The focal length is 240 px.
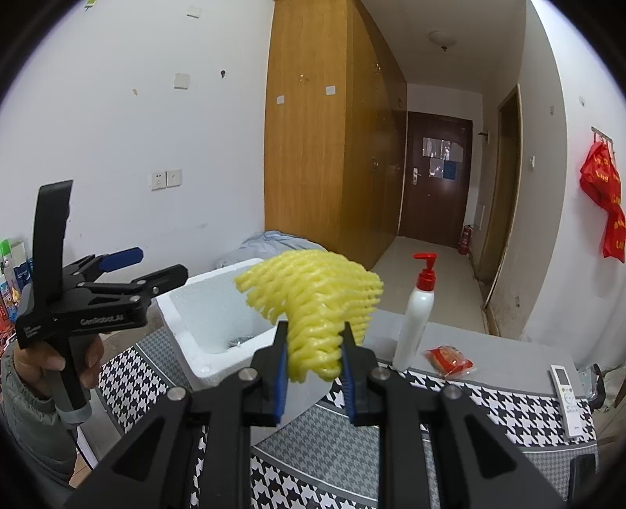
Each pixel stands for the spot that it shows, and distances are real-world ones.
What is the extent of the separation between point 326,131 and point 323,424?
141.5cm

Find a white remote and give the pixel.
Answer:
(567,396)

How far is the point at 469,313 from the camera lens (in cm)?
174.2

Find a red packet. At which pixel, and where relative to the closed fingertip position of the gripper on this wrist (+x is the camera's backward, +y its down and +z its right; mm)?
[448, 360], offset (-213, 126, 232)

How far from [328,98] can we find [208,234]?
1071 millimetres

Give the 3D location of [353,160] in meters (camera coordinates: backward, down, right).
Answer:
(-1.412, -0.673, 0.254)

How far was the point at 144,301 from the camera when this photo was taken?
13.3 centimetres

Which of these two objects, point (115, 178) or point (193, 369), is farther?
point (115, 178)

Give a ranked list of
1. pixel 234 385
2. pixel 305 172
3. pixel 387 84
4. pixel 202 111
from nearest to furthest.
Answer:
pixel 234 385 < pixel 202 111 < pixel 305 172 < pixel 387 84

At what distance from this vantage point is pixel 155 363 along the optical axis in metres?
0.339

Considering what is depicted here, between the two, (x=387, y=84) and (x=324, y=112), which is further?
(x=387, y=84)

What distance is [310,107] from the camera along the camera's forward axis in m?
1.237

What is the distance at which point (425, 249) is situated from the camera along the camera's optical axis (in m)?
3.226

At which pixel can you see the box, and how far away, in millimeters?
(204, 352), 179 millimeters

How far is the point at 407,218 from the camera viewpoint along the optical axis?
3554 mm

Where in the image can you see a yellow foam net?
(313, 298)

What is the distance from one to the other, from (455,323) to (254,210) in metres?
1.752

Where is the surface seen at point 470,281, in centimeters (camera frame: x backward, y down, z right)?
(-229.9, 16.8, 178.4)

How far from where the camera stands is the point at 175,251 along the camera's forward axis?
43.75 inches

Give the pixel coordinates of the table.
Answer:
(489, 411)

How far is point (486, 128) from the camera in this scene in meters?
2.222

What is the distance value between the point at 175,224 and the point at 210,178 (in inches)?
12.95
